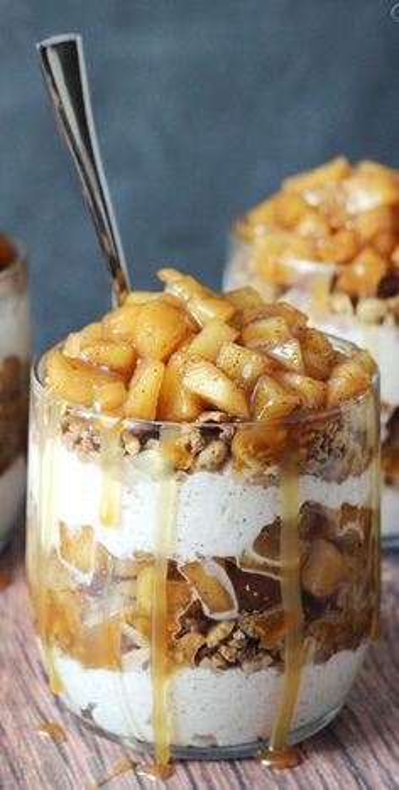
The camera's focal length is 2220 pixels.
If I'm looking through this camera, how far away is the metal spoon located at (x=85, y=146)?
57 cm
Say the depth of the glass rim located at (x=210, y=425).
49 cm
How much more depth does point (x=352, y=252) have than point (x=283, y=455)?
13 cm
